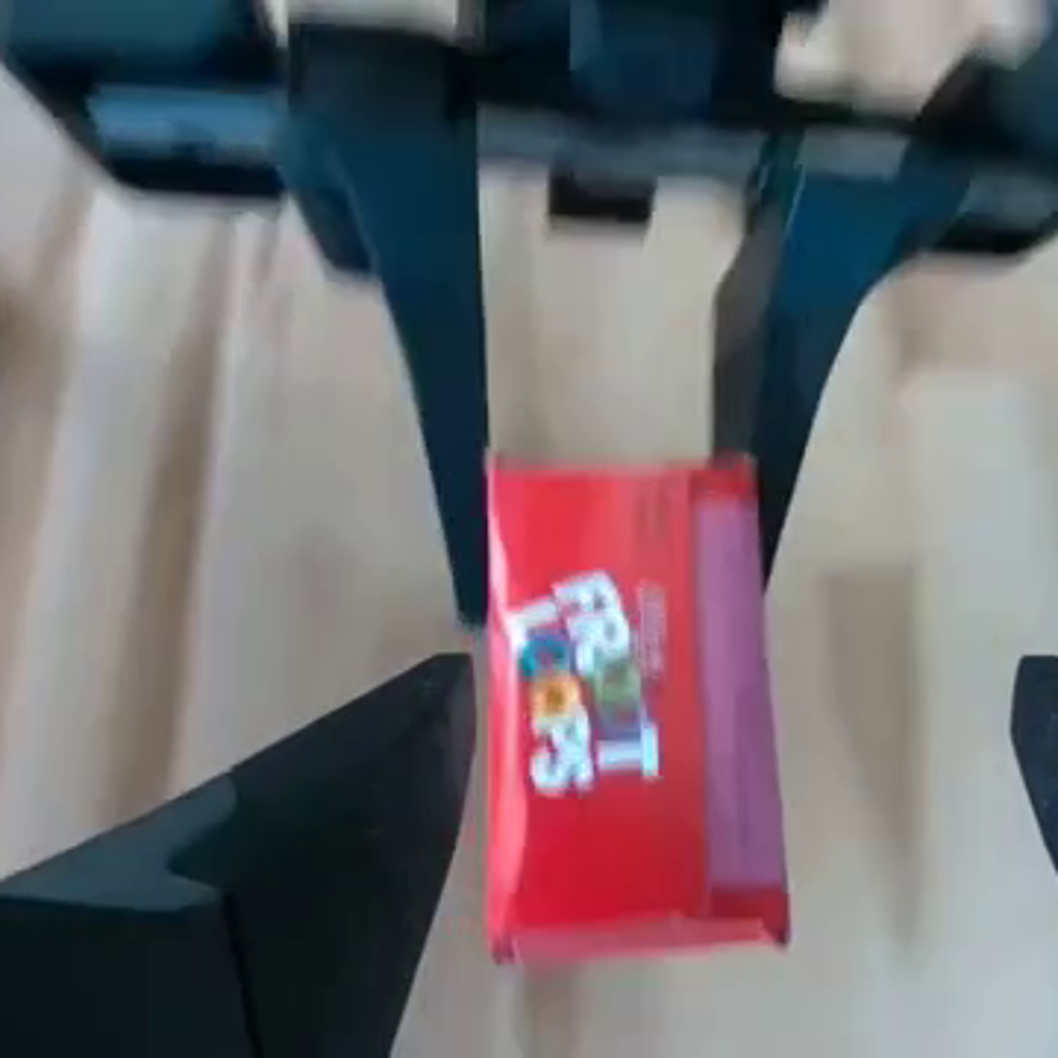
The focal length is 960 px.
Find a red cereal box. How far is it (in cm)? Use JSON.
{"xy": [636, 797], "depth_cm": 12.1}
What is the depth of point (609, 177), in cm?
16.8
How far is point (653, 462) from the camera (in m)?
0.301
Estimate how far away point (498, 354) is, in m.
0.307
